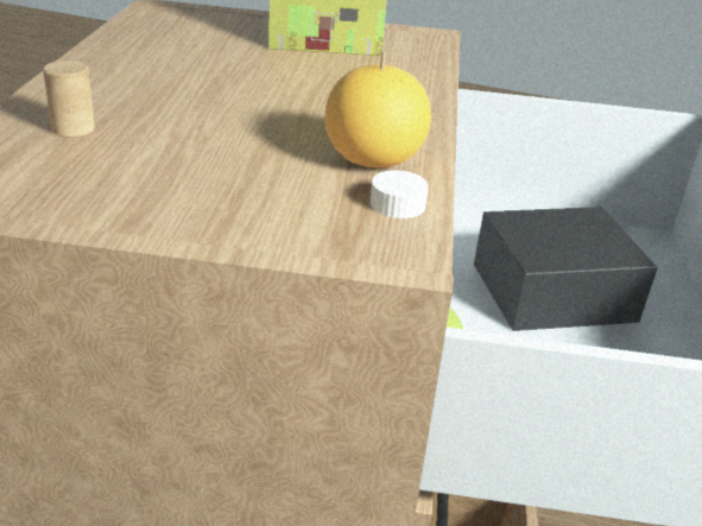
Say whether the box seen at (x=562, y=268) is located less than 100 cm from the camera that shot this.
Yes.
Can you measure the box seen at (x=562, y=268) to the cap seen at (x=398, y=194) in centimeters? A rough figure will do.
21
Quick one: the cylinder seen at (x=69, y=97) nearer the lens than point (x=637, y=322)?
Yes.
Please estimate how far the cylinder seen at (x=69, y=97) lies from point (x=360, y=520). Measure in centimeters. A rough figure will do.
29
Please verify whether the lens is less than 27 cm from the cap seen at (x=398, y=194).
No.
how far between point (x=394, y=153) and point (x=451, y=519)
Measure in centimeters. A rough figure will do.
67
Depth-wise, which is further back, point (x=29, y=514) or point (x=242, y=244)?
point (x=29, y=514)
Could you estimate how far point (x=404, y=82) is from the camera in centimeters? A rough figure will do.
45
